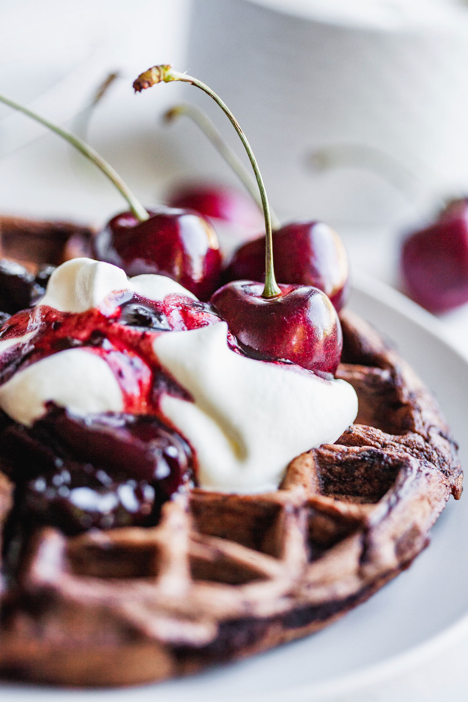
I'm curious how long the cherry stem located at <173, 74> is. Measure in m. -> around 0.044 m
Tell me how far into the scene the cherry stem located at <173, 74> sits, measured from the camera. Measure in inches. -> 6.8 in from the camera.
